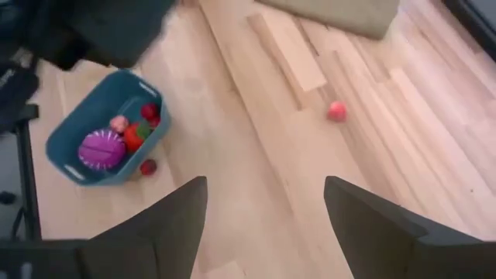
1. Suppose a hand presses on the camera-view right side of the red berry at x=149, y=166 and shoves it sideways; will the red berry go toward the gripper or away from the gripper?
away from the gripper
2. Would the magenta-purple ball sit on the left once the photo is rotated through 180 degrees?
no
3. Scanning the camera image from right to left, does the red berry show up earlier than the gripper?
no
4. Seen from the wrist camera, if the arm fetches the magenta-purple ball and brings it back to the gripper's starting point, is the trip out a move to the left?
yes
